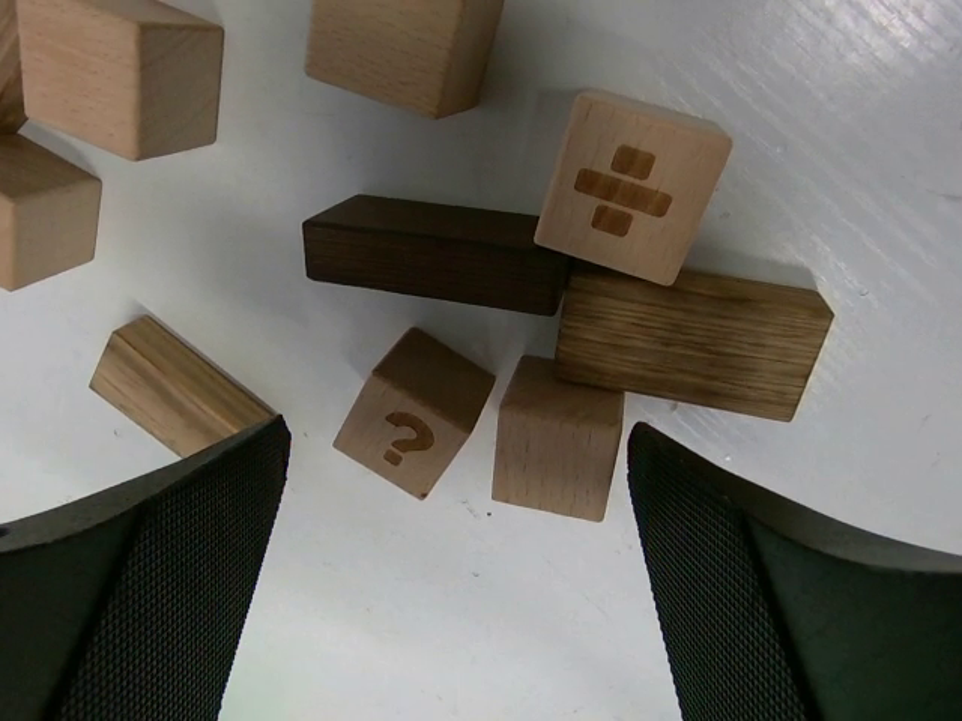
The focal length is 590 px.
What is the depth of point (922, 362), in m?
0.14
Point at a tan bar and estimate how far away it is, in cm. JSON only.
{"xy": [173, 386], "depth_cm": 18.7}
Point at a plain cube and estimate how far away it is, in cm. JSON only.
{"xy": [558, 437], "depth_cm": 14.1}
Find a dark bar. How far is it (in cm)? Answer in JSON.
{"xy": [435, 253], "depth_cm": 12.8}
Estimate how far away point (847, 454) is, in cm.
15.7
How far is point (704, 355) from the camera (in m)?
0.14
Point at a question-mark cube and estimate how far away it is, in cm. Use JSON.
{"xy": [412, 410], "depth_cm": 14.9}
